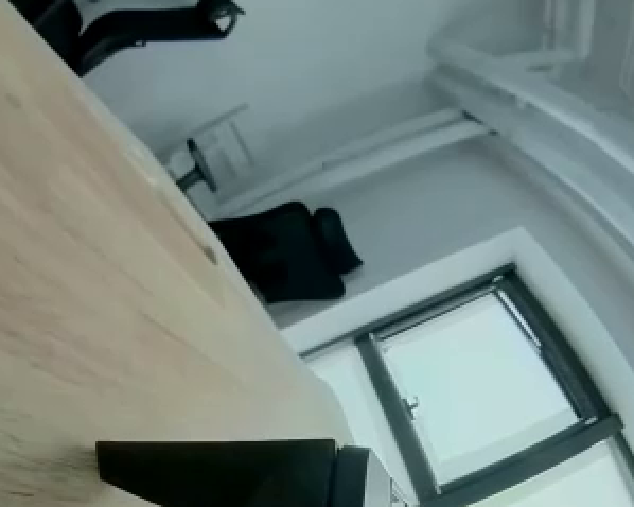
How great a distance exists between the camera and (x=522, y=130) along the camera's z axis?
4.855 ft

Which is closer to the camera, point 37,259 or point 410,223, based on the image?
point 37,259

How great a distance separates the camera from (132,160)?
0.278 meters

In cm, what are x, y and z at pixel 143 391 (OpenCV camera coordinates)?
(-8.9, 6.5, 13.8)

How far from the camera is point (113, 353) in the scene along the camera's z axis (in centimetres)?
13.3

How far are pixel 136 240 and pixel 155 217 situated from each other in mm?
60

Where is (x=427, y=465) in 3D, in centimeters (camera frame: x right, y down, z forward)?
(49.2, 86.0, 111.8)

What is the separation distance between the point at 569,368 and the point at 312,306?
122.5 cm

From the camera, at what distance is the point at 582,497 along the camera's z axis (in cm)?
86.8

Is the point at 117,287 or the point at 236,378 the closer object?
the point at 117,287

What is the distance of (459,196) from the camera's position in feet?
5.622

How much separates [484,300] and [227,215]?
1450 millimetres

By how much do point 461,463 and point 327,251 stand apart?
113.1 cm

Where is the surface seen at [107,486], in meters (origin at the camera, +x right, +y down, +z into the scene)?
(-0.081, 0.082, 0.084)

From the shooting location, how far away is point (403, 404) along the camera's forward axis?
134.6cm

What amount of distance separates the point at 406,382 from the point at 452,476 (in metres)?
0.492

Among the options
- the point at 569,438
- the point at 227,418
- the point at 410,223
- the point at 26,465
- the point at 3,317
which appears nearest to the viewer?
the point at 26,465

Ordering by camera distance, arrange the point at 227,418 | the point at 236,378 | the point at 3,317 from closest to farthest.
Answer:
the point at 3,317 → the point at 227,418 → the point at 236,378

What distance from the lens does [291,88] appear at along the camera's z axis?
1.850 metres

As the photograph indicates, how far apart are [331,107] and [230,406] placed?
2.034m

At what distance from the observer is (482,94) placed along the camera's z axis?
5.743 feet

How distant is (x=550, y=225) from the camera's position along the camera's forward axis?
1433 mm

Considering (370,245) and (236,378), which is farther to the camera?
(370,245)
